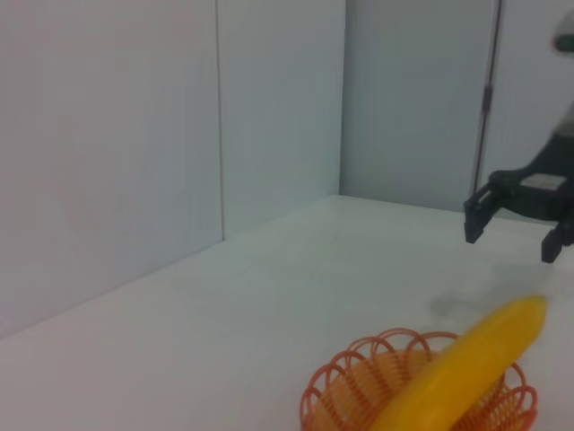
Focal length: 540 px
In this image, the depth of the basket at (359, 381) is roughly 16 inches.
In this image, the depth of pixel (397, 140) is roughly 42 inches.
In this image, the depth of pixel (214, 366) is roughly 19 inches.
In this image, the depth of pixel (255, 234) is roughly 34 inches.
